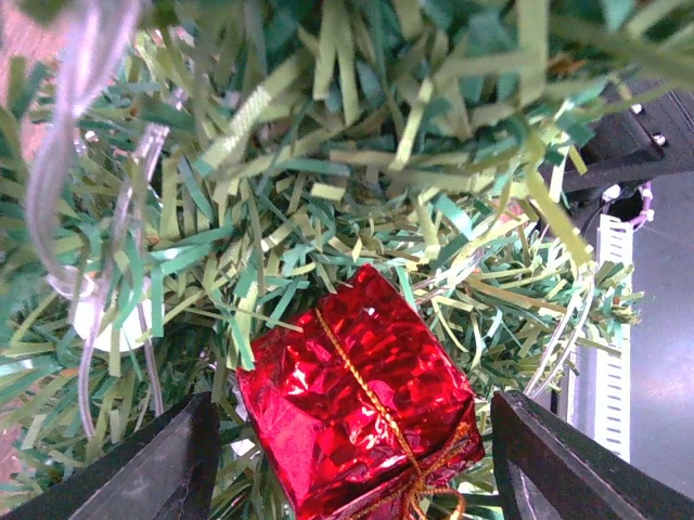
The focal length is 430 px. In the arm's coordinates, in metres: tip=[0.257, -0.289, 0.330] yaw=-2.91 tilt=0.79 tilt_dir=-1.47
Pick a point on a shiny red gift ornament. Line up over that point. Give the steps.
Shiny red gift ornament: at (358, 390)
Going straight down, the gripper lands at: (354, 418)
Gap right in the picture ≈ -0.002 m
Gap up in the picture ≈ 0.005 m
Picture right, in the arm's axes = (cos(yaw), sin(yaw)) = (cos(-2.91), sin(-2.91)) = (-0.973, -0.230)
Picture up, in the arm's axes = (-sin(yaw), cos(yaw)) = (0.230, -0.973)
Move = gap right × picture right + gap up × picture up = -0.002 × (-0.973, -0.230) + 0.005 × (0.230, -0.973) = (0.003, -0.004) m
Goal = tip + move = (0.257, -0.289) + (0.003, -0.004) = (0.260, -0.293) m
Length of the move = √(0.003² + (-0.004)²) = 0.005 m
Lined up to begin with (within 0.02 m)? 0.005 < 0.02, so yes
